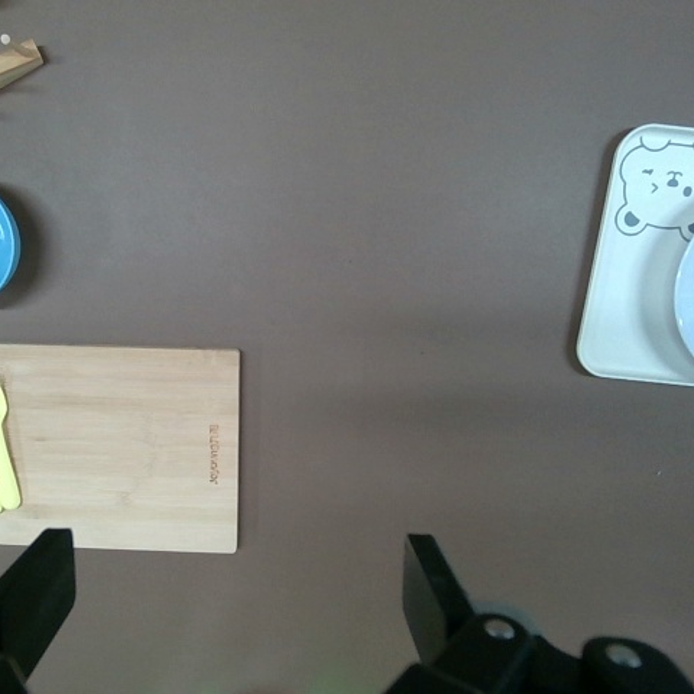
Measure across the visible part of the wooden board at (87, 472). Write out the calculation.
True size ≈ 23.6 cm
Opposite edges: (86, 547), (91, 347)
Size in pixels = √((91 - 86)² + (547 - 347)²) = 200 px
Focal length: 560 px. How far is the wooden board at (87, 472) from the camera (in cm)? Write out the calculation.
Depth = focal length × true size / size in pixels = 560 × 23.6 / 200 = 66.1 cm
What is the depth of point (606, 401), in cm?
62.5
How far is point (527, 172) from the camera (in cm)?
58.5
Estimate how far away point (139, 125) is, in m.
0.580
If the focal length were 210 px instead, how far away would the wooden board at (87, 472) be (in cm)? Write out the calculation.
Depth = focal length × true size / size in pixels = 210 × 23.6 / 200 = 24.8 cm
